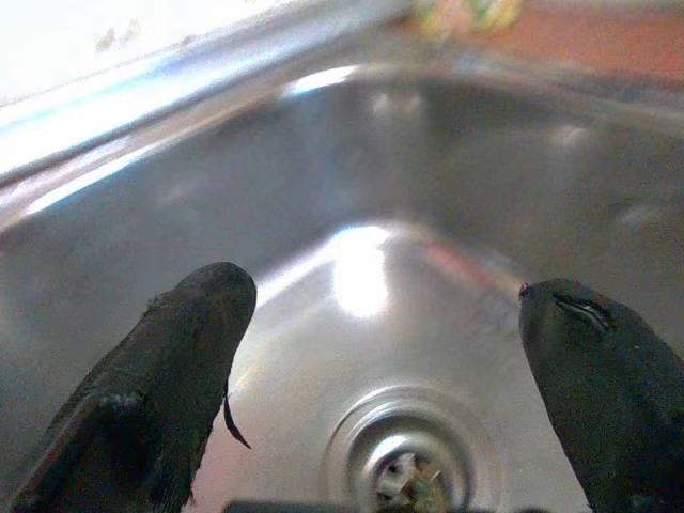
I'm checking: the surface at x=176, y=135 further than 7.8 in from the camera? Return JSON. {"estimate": true}
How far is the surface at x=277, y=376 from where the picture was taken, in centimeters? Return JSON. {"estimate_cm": 31.1}
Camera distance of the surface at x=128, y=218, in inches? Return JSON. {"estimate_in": 10.0}
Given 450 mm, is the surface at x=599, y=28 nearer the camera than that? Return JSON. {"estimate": true}
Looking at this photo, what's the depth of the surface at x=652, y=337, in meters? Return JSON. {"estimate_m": 0.070}
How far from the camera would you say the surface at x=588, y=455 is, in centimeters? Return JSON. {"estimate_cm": 7.2}
